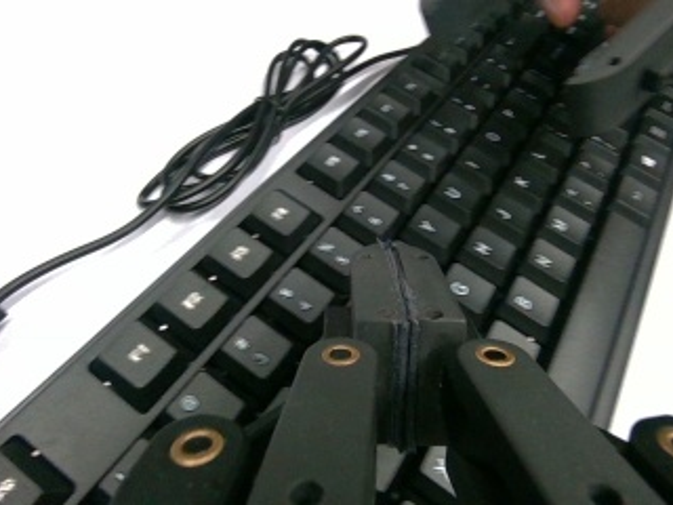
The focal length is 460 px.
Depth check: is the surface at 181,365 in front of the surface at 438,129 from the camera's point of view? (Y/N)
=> Y
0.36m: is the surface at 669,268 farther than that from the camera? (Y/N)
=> N
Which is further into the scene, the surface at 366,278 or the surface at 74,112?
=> the surface at 74,112
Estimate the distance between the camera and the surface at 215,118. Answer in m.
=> approximately 0.194m
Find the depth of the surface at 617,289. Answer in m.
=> approximately 0.149m
